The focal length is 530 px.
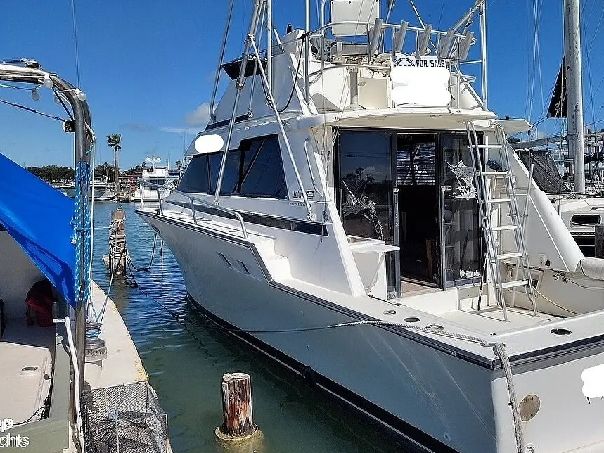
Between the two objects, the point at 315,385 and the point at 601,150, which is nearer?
the point at 315,385

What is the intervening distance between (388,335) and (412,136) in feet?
8.99

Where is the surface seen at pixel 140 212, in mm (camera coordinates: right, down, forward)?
(-2876, -259, 9520)

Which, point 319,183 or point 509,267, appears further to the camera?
point 509,267

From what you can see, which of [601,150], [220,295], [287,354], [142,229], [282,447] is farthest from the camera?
[142,229]

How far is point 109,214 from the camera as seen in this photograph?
134ft

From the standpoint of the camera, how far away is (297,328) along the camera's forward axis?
5432 mm

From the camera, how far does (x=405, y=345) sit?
3935 millimetres

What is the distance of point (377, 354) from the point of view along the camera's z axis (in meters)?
4.32

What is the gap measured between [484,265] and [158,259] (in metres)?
12.2

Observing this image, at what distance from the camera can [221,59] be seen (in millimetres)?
7594

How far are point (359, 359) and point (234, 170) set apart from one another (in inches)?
147

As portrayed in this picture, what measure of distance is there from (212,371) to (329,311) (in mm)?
2404

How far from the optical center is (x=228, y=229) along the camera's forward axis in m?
6.81

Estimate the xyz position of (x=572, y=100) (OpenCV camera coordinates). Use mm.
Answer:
(6388, -2961, 12270)

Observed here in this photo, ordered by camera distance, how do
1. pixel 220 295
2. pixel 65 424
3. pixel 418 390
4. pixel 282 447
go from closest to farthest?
pixel 65 424
pixel 418 390
pixel 282 447
pixel 220 295

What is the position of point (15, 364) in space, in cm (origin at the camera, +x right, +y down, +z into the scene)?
(-215, 104, 408)

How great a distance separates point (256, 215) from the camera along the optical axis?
21.6 ft

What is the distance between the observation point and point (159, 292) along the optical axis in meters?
11.2

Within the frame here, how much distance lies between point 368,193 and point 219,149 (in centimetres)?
280

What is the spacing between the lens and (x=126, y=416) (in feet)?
10.9

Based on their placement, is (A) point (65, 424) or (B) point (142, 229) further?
(B) point (142, 229)

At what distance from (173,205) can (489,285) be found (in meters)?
5.67
